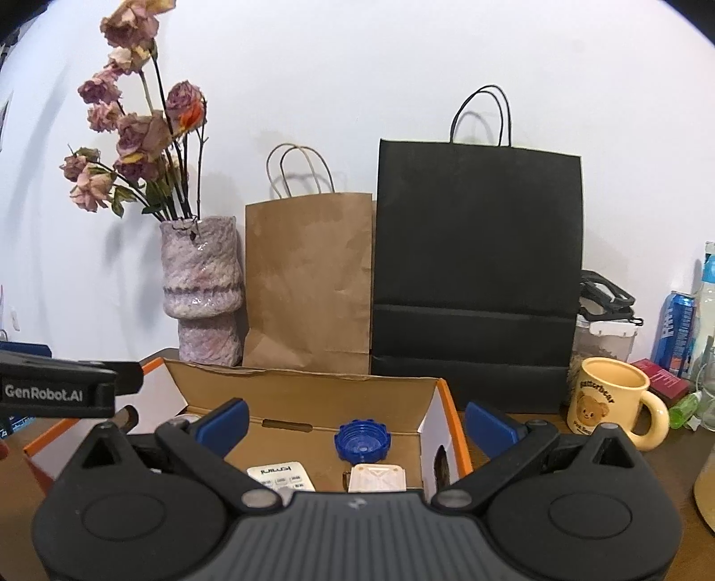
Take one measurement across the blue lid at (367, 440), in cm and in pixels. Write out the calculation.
Actual size ≈ 5.3 cm
Edges: (334, 445), (391, 438)
Size in pixels = √((391 - 334)² + (445 - 438)²) = 57 px
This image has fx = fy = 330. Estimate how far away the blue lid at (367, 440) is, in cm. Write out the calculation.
Depth = focal length · actual size / size in pixels = 330 · 5.3 / 57 = 30.7 cm
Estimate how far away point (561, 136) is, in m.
0.371
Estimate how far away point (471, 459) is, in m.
0.291
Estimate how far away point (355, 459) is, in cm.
28.3
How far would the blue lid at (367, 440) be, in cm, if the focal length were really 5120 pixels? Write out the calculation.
Depth = focal length · actual size / size in pixels = 5120 · 5.3 / 57 = 476.1 cm
